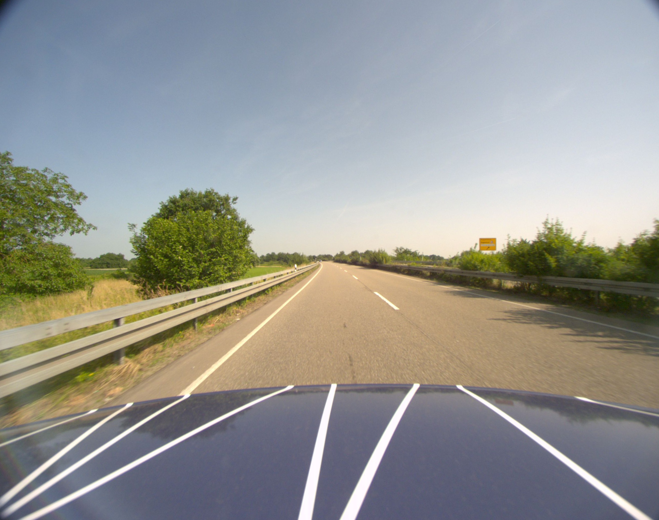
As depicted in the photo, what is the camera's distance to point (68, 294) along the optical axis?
23.8 meters

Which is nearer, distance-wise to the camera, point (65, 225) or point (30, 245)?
point (30, 245)

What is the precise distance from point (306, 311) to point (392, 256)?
92.8 ft

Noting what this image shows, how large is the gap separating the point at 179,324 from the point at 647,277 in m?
10.0

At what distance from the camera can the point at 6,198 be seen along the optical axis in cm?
2070

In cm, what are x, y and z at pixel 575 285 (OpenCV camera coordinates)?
(719, 75, 700)

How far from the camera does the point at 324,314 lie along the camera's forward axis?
25.1 ft

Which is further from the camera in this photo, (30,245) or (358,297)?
(30,245)

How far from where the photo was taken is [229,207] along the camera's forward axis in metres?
40.5

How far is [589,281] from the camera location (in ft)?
22.4

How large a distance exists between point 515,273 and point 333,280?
1302cm

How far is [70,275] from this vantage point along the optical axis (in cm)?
2325

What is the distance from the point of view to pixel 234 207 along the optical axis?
146 feet

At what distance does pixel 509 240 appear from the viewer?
9.50 metres

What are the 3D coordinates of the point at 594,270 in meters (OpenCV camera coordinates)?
(7.43, 0.31, 6.70)

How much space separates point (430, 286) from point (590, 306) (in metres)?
6.73

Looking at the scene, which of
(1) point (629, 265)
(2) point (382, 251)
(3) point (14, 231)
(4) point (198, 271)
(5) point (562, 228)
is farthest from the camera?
(2) point (382, 251)

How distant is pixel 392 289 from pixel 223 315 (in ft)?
27.8

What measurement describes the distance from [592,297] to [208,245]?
13.3 meters

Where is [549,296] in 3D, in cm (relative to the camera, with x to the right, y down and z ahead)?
(740, 121, 807)

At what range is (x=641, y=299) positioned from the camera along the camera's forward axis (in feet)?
17.9

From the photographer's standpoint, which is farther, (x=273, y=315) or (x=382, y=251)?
(x=382, y=251)

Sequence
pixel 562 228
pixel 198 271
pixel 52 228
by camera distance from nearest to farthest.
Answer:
pixel 562 228, pixel 198 271, pixel 52 228
